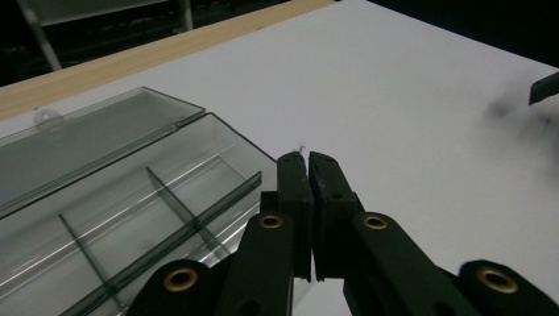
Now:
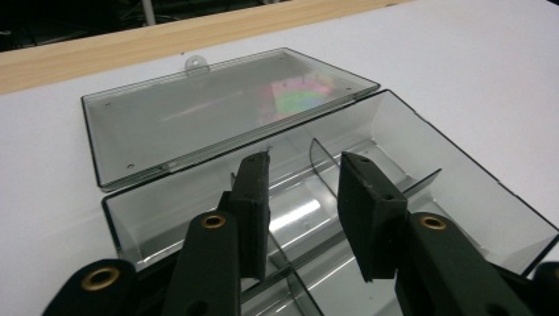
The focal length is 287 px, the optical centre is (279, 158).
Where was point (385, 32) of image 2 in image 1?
[244, 57]
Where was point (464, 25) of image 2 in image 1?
[317, 41]
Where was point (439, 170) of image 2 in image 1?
[259, 173]
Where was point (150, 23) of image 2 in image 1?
[58, 71]
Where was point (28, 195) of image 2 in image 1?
out of view
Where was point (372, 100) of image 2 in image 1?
[198, 124]
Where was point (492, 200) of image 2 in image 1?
hidden
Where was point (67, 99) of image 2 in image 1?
out of view
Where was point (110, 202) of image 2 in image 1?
out of view
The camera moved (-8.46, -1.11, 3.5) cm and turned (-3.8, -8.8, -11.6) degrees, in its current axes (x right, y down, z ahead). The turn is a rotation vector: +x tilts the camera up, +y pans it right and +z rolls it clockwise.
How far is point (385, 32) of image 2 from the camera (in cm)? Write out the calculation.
Match in image 1: (244, 57)
Lens distortion: small
With the camera's turn undone = (244, 57) rotated by (3.8, 8.8, 11.6) degrees = (311, 35)
Parallax in x = 311 - 385 = -74 px
Pixels from centre = 311 - 279 = 32 px
Depth = (focal length * move right - pixels from centre * move ahead) / parallax = (287 * (-8.46) - 32 * 3.5) / (-74) = (-2428.02 - 112) / (-74) = -2540.02 / (-74) = 34.3 cm
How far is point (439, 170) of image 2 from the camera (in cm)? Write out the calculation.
Match in image 1: (259, 173)
Lens distortion: small
With the camera's turn undone = (259, 173) rotated by (3.8, 8.8, 11.6) degrees = (302, 154)
Parallax in x = 302 - 439 = -137 px
Pixels from centre = 302 - 279 = 23 px
Depth = (focal length * move right - pixels from centre * move ahead) / parallax = (287 * (-8.46) - 23 * 3.5) / (-137) = (-2428.02 - 80.5) / (-137) = -2508.52 / (-137) = 18.3 cm
